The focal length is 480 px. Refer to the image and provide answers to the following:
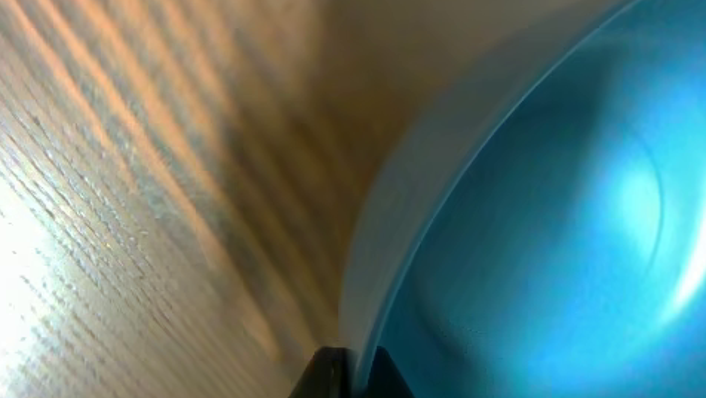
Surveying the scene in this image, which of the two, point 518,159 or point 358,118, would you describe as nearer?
point 518,159

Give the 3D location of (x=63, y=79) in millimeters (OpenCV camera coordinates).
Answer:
(-82, -34, 134)

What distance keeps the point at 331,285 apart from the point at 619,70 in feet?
0.386

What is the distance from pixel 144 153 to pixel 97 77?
0.082ft

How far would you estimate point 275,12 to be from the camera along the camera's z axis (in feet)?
0.506

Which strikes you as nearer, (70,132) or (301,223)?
(70,132)

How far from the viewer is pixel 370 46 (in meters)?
0.169

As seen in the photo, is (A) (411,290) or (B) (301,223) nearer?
(A) (411,290)

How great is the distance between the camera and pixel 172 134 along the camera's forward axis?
14.8 cm

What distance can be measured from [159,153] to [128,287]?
0.043 m

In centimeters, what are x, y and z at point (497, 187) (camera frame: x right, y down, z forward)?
(4.4, -0.3, 15.0)

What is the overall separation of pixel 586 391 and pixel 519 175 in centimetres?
7.1

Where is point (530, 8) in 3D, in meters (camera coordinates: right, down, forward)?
(0.071, -0.076, 0.193)

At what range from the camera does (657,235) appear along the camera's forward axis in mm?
159

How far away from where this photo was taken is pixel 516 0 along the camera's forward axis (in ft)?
0.623

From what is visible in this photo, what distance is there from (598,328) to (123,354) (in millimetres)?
154

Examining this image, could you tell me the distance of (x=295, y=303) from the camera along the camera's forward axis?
174mm

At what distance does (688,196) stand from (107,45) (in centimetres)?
18.5

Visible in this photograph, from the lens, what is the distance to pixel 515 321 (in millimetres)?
156

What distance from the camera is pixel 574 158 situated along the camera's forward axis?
153 mm

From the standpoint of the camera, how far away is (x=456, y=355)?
147mm
